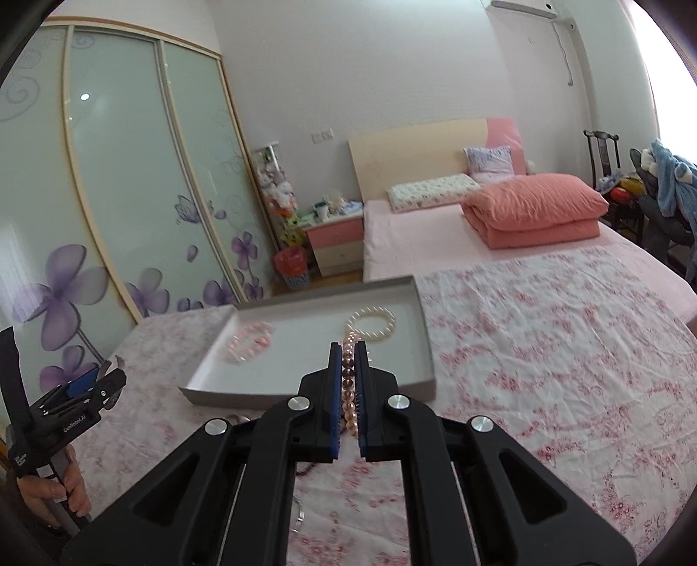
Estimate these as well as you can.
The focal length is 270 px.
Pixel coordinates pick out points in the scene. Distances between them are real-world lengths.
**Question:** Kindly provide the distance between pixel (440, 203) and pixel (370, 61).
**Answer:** approximately 1.34m

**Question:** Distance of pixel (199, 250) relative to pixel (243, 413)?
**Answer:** approximately 1.43m

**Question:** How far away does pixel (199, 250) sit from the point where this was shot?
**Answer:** approximately 1.44m

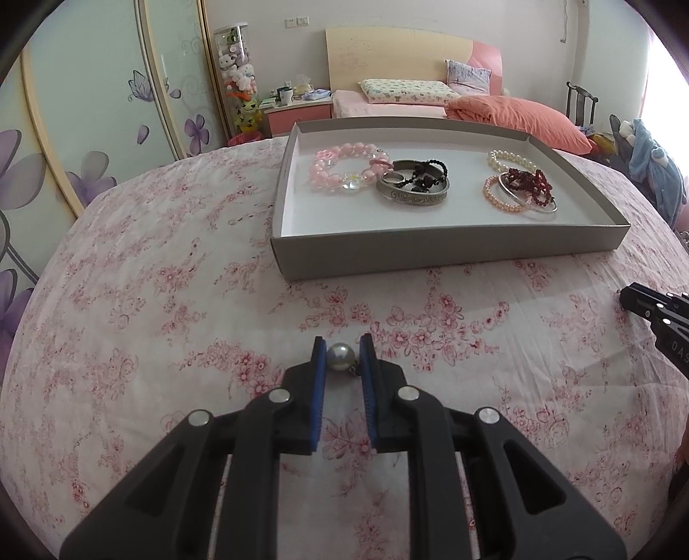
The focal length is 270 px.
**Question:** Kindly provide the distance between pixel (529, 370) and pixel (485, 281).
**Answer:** approximately 0.06m

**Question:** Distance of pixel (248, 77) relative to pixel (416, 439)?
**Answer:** approximately 2.12m

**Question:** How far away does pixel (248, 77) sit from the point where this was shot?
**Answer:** approximately 1.38m

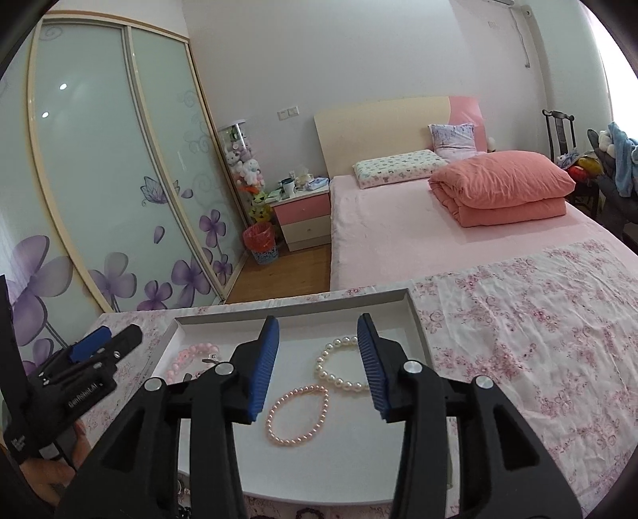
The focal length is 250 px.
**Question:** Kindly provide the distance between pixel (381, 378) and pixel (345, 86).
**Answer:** approximately 2.15m

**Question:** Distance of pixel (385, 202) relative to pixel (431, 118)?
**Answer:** approximately 1.07m

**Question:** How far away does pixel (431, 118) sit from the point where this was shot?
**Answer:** approximately 1.65m

